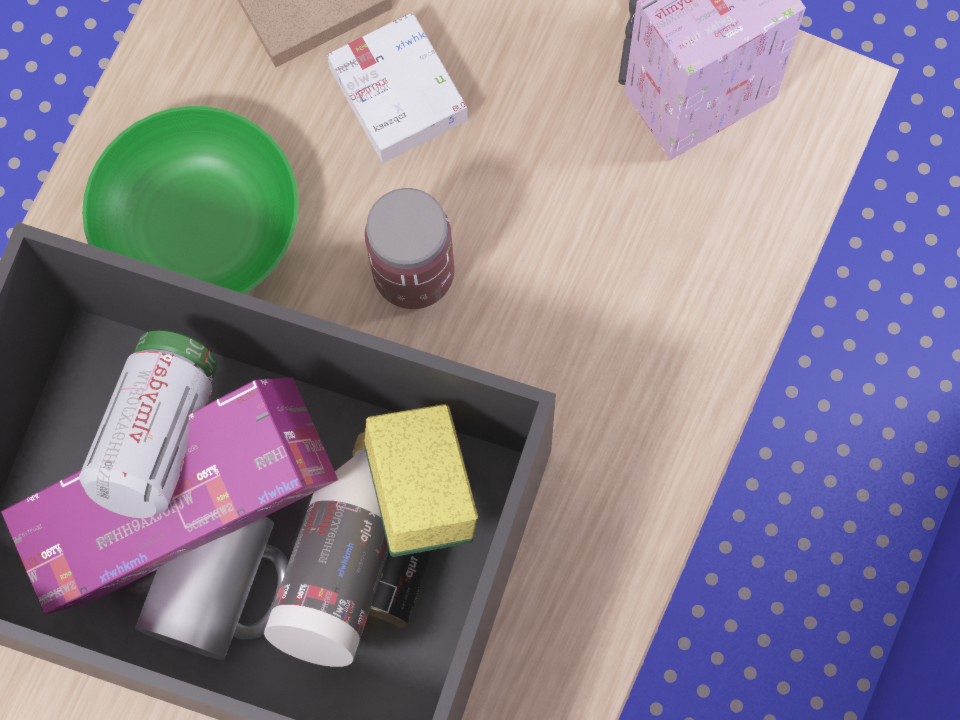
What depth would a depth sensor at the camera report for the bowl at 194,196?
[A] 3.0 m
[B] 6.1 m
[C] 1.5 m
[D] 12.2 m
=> [C]
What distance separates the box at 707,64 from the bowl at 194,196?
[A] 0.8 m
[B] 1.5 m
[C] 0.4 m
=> [C]
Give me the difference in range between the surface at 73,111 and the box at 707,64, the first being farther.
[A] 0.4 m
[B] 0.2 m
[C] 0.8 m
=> [C]
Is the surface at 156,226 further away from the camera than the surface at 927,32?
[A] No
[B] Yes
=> [A]
